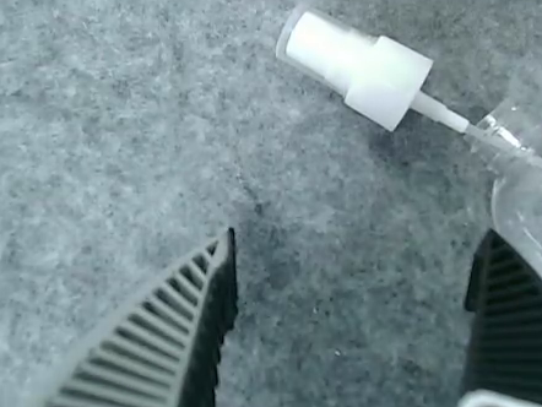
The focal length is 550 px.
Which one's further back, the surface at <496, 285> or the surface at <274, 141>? The surface at <274, 141>.
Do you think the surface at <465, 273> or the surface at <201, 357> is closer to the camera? The surface at <201, 357>.
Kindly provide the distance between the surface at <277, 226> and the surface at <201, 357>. 0.053 meters.
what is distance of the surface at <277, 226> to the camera 0.146 meters.
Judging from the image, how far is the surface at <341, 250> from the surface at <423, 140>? 0.038 meters.
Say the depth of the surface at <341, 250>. 0.145 meters.
